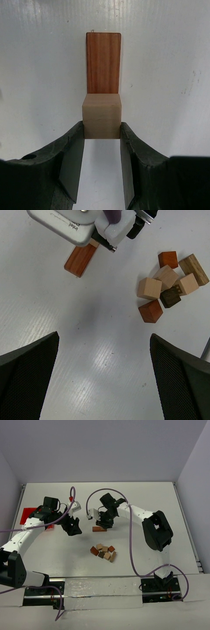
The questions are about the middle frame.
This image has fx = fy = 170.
Input: Can u tell how long the bar near x=81, y=260 is
Output: It measures roughly 2.2 in.
Input: I need the width of the bar near x=81, y=260.
Output: 1.2 in
Input: the depth at the bar near x=81, y=260?
Output: Around 10.7 in.
